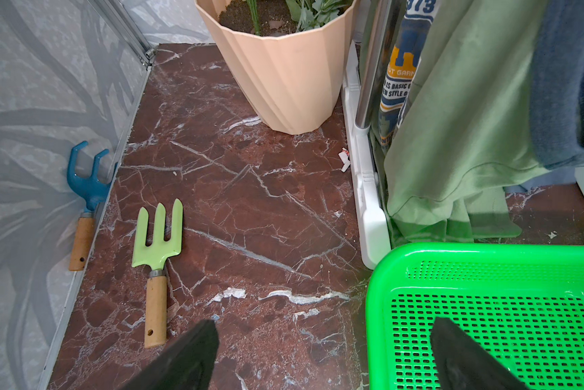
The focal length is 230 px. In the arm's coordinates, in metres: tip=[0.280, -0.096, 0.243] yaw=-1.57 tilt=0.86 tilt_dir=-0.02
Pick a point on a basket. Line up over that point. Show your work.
Basket: at (551, 307)
Where the gripper would land: (319, 310)
Offset right in the image ≈ 0.318 m
Offset up in the image ≈ 0.003 m
Image right, in the arm's axes = (cos(yaw), sin(yaw)) = (cos(-1.57), sin(-1.57)) = (0.001, -1.000)
Image up, in the arm's axes = (-sin(yaw), cos(yaw)) = (1.000, 0.001)
Move = offset right × image right + offset up × image up = 0.318 × (0.001, -1.000) + 0.003 × (1.000, 0.001) = (0.003, -0.318) m
Target = tip + move = (0.280, -0.096) + (0.003, -0.318) = (0.283, -0.414) m
Length of the move = √(0.003² + (-0.318)²) = 0.318 m
Lined up before the move (within 0.02 m)? 0.318 ≥ 0.02, so no
